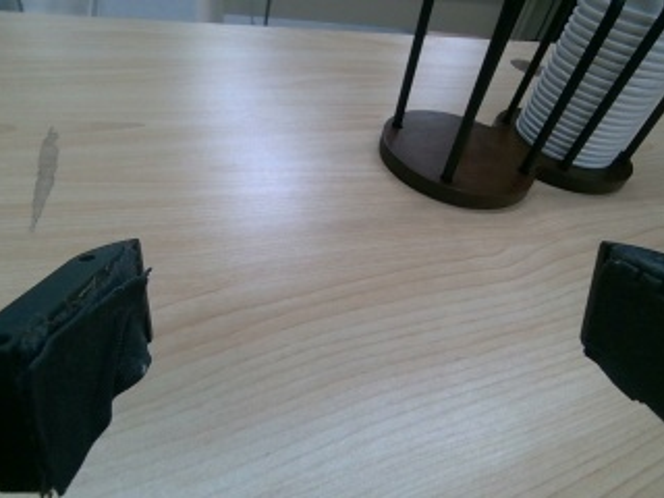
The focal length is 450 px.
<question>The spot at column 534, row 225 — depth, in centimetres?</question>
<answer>The spot at column 534, row 225 sits about 28.5 cm away.</answer>
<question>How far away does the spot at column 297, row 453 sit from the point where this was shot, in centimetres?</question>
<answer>About 15.6 cm from the camera.</answer>
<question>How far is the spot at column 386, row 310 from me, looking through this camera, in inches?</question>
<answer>Depth: 8.3 in.</answer>
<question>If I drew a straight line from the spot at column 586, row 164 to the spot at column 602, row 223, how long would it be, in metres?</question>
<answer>Around 0.050 m.</answer>
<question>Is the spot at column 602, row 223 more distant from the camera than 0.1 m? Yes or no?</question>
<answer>yes</answer>
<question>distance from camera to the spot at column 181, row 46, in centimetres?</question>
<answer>Roughly 38.6 cm.</answer>
